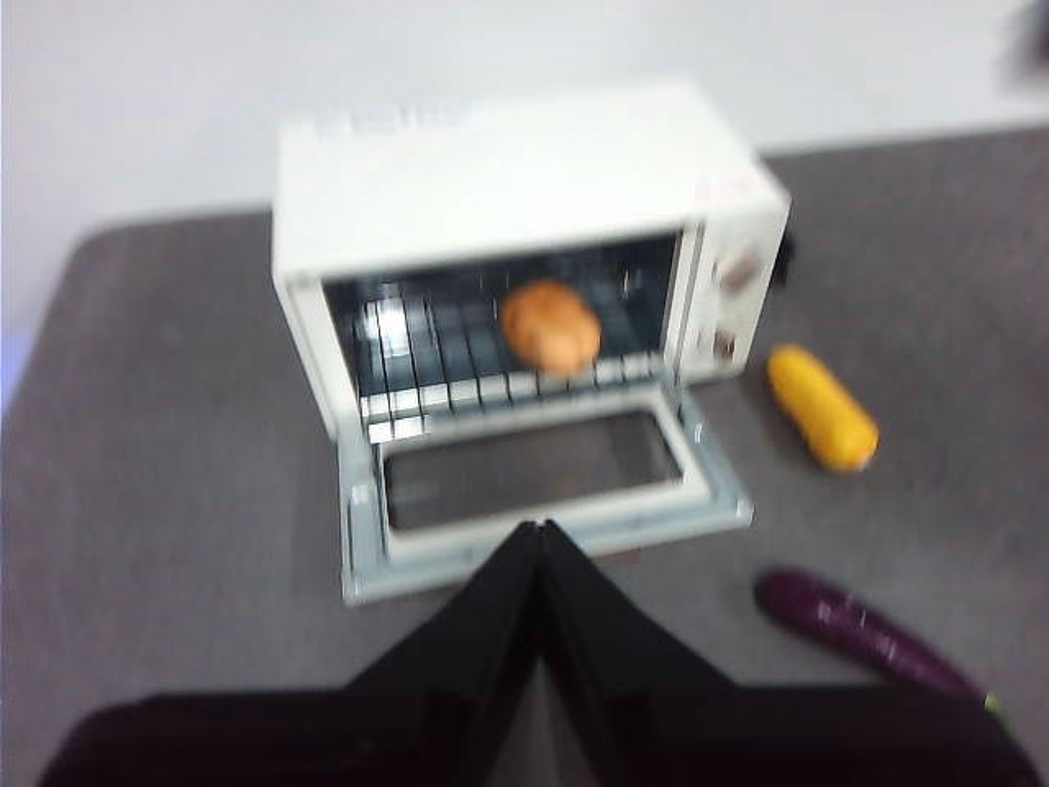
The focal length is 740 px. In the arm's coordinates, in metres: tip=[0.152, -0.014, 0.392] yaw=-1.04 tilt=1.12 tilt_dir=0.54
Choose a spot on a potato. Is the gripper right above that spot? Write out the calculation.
Potato: at (551, 325)
Spot straight below the gripper: below the image
Error right in the image ≈ 0.007 m
Error up in the image ≈ 0.345 m
Image right, in the arm's axes = (cos(yaw), sin(yaw)) = (cos(-1.04), sin(-1.04)) = (0.506, -0.862)
Image up, in the arm's axes = (-sin(yaw), cos(yaw)) = (0.862, 0.506)
Move = error right × image right + error up × image up = 0.007 × (0.506, -0.862) + 0.345 × (0.862, 0.506) = (0.301, 0.169) m
Goal = tip + move = (0.152, -0.014) + (0.301, 0.169) = (0.453, 0.155) m
Distance to move = √(0.301² + 0.169²) = 0.345 m
Lined up (within 0.02 m)? 0.345 ≥ 0.02, so no
